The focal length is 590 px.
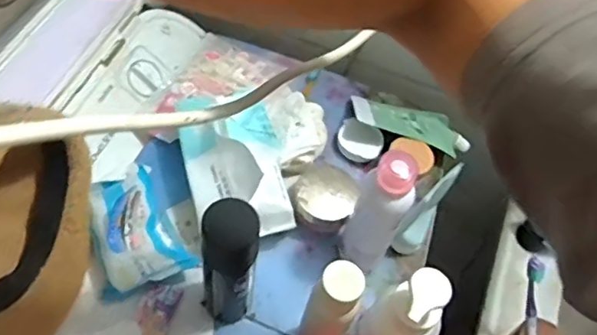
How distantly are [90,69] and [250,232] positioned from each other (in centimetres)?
37.1

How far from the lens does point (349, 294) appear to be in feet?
1.618

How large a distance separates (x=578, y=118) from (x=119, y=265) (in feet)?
1.680

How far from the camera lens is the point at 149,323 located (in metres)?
0.624

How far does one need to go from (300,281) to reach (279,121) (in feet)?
0.657

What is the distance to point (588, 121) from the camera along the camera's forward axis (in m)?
0.220

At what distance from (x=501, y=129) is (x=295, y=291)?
1.557 feet

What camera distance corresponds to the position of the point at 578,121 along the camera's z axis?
221 millimetres

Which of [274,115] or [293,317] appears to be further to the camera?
[274,115]

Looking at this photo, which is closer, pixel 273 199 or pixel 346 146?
pixel 273 199

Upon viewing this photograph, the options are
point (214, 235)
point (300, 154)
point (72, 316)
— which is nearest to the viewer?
point (214, 235)

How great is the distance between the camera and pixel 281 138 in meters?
0.730

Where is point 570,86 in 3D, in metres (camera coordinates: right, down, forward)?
(0.099, -0.030, 0.220)

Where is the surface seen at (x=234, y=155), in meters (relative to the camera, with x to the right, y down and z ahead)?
(-0.073, -0.013, 0.656)

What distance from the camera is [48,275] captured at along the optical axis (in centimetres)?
66.1

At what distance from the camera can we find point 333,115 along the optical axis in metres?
0.796

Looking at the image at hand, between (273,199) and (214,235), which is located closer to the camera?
(214,235)

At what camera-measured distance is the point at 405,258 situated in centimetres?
71.9

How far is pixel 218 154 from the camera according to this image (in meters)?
0.665

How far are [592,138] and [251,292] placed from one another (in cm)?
50.1

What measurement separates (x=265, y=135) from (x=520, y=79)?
1.664 ft

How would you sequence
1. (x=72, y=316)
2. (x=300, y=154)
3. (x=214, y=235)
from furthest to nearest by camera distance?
(x=300, y=154)
(x=72, y=316)
(x=214, y=235)

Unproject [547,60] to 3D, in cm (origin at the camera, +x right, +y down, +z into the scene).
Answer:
(9.2, -4.0, 22.2)
